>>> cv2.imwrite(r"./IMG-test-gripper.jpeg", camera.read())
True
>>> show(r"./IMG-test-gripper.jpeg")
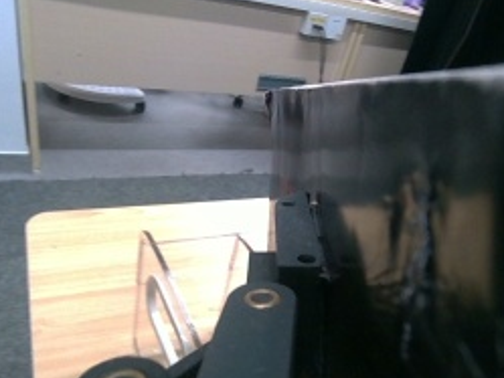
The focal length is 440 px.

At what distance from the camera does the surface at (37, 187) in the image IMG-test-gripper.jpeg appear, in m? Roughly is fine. 1.5
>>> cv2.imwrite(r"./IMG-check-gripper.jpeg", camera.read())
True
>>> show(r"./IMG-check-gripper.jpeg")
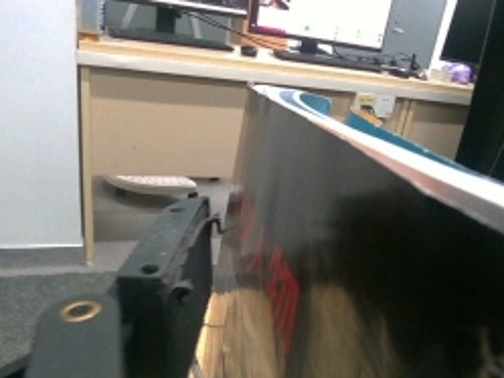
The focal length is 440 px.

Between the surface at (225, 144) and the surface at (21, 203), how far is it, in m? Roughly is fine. 0.7
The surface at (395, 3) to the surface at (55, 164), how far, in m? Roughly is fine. 1.5
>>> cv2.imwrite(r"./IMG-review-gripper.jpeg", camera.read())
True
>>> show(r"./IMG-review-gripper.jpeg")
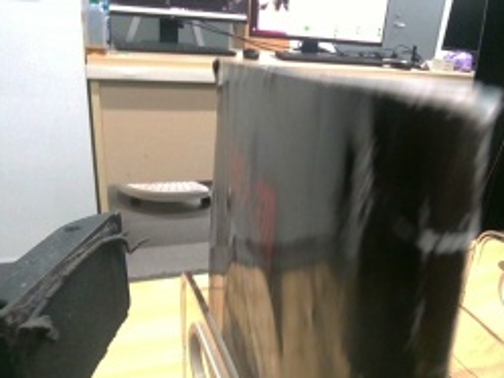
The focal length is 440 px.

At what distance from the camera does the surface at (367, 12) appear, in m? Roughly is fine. 1.9
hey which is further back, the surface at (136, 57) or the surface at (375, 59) surface at (375, 59)
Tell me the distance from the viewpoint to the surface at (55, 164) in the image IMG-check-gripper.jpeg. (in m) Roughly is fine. 1.4
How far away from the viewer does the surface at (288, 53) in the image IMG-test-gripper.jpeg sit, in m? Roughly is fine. 1.7
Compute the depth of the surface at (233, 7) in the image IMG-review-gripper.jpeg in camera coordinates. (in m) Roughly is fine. 1.8
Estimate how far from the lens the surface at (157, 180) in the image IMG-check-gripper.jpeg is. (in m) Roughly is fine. 2.0
